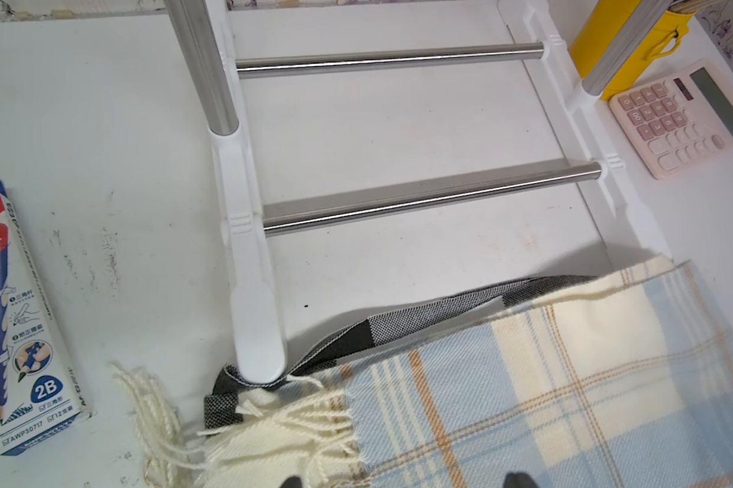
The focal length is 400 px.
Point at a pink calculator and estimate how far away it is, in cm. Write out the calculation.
Location: (685, 118)
Edge pixels: (666, 76), (705, 160)
Size in the image = sqrt((705 - 666)**2 + (160 - 76)**2) = 93 px
Actual size ~ 11.4 cm
Depth = focal length * actual size / size in the image = 400 * 11.4 / 93 = 49.0 cm
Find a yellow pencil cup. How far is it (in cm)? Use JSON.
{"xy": [617, 1], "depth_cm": 42.6}
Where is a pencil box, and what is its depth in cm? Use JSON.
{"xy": [9, 328], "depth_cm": 28.0}
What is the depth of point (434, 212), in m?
0.402
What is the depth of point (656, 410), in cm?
34.6
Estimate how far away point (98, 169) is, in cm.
34.6
